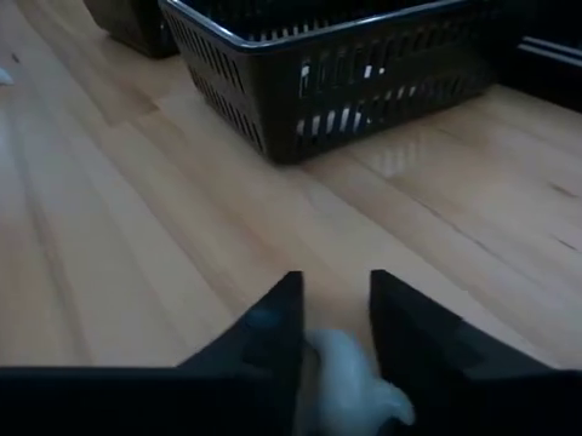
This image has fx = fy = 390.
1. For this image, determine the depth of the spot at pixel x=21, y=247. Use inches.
5.0
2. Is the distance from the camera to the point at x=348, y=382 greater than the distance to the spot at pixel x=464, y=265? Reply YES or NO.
NO.
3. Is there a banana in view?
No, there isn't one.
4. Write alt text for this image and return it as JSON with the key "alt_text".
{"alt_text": "A dark gripper with a small pale object between its fingers, above a light wooden surface with black slotted baskets behind."}
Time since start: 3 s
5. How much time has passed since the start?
3 seconds have passed since the start.
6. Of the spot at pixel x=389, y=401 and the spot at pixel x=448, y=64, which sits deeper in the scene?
spot at pixel x=448, y=64
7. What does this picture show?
A close view over a wooden surface shows two dark gripper fingers around a small pale object, with dark plastic baskets in the background.
